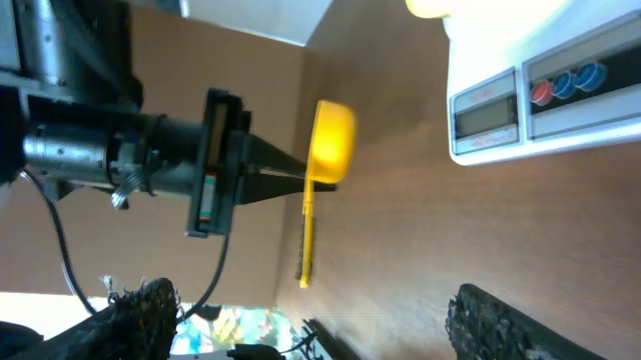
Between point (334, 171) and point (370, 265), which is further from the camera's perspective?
point (370, 265)

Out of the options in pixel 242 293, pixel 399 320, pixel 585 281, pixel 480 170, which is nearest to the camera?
pixel 585 281

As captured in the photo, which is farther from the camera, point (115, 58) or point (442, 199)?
point (442, 199)

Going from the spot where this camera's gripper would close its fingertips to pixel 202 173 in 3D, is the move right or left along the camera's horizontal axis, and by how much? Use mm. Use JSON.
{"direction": "left", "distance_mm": 74}

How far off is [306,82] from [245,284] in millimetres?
610

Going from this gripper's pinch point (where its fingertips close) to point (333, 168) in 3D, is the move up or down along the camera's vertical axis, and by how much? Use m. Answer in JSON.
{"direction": "up", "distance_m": 0.043}

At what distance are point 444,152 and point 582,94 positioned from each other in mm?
142

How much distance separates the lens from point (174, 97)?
0.912 metres

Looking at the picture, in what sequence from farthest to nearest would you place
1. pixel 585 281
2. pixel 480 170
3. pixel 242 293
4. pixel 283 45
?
1. pixel 283 45
2. pixel 242 293
3. pixel 480 170
4. pixel 585 281

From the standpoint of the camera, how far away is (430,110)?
0.360 m

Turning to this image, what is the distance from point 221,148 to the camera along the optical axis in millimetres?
218

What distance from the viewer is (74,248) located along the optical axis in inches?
31.92

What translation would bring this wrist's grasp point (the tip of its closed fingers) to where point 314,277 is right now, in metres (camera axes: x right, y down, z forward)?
(-0.005, 0.160, 0.549)

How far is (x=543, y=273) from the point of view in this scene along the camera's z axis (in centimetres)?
21.7

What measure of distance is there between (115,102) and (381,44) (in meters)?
0.400

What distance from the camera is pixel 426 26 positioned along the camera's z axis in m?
0.388

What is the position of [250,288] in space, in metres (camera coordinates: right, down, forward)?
(-0.194, 0.319, 0.946)

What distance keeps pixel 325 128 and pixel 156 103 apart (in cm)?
82.3

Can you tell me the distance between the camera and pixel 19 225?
774mm

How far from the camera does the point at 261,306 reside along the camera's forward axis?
95.1cm

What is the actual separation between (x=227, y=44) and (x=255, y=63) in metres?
0.099

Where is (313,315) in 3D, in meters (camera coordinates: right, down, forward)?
(-0.007, 0.262, 0.623)

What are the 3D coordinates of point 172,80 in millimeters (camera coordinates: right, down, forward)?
(-410, -280, 916)

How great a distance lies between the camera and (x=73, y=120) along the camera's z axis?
0.681 ft

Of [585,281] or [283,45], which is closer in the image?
[585,281]

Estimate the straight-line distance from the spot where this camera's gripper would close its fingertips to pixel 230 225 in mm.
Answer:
134

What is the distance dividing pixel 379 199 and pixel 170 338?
1.220ft
